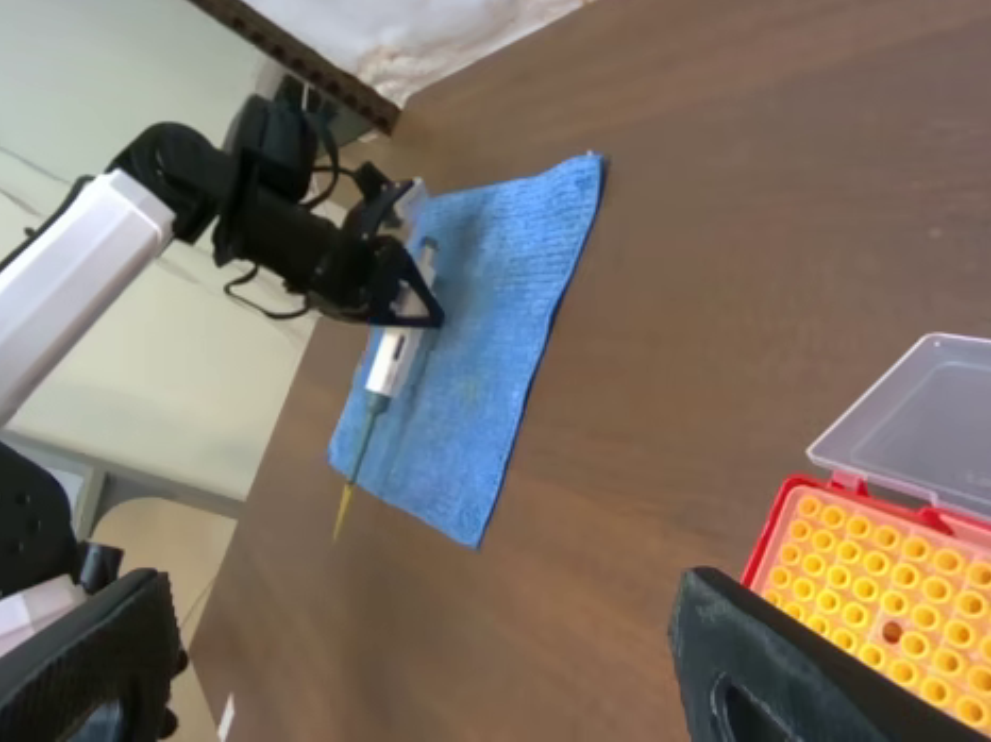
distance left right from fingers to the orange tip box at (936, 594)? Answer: right 156 mm
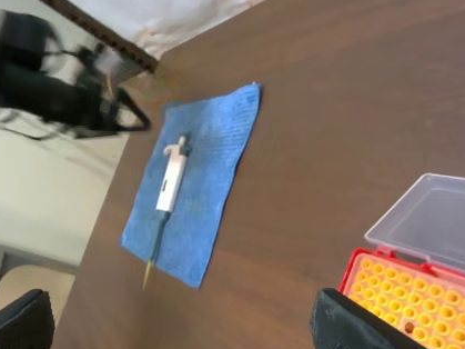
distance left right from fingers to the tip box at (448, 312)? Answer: right 152 mm
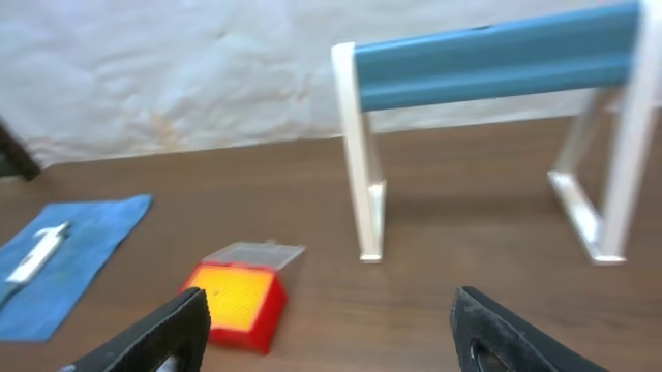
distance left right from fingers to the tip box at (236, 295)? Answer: left 119 mm
